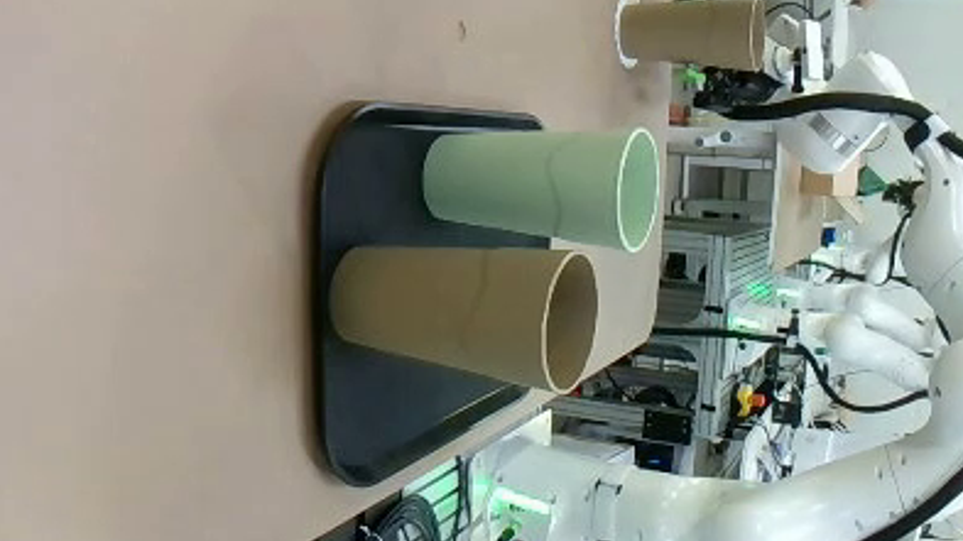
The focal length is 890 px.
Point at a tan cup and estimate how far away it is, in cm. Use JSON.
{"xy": [496, 314], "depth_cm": 50.1}
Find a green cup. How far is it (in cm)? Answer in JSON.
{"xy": [584, 187], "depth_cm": 58.1}
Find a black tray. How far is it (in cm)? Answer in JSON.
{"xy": [388, 412], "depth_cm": 64.2}
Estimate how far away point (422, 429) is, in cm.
69.5
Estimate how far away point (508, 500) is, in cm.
110.9
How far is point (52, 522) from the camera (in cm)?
37.0
